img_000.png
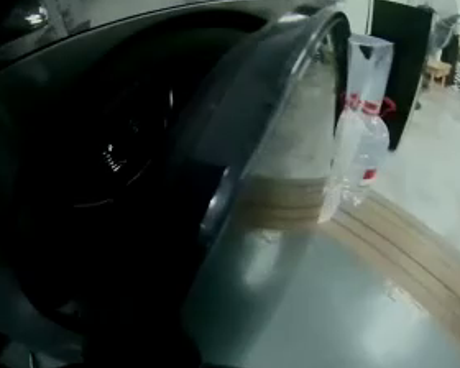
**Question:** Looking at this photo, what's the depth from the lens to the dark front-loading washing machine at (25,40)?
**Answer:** Approximately 0.108 metres.

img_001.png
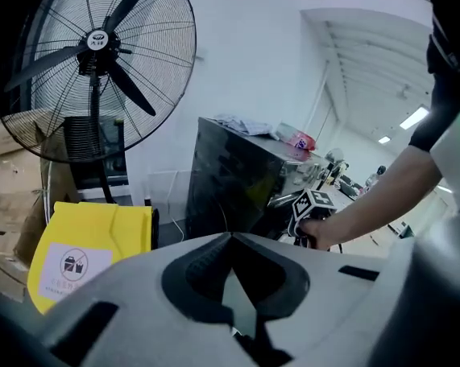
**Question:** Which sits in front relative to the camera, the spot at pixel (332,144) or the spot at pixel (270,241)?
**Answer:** The spot at pixel (270,241).

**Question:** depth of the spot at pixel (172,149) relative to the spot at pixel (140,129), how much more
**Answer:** Approximately 0.389 metres.

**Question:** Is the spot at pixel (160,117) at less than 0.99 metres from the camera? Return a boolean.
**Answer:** True

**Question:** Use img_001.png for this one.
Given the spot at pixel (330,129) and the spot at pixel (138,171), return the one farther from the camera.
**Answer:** The spot at pixel (330,129).

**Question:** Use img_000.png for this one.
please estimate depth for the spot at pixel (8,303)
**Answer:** Approximately 0.163 metres.

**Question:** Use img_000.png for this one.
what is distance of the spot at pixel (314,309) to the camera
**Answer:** Approximately 0.752 metres.

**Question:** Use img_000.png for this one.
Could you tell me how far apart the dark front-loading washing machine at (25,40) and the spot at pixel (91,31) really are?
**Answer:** Approximately 0.040 metres.

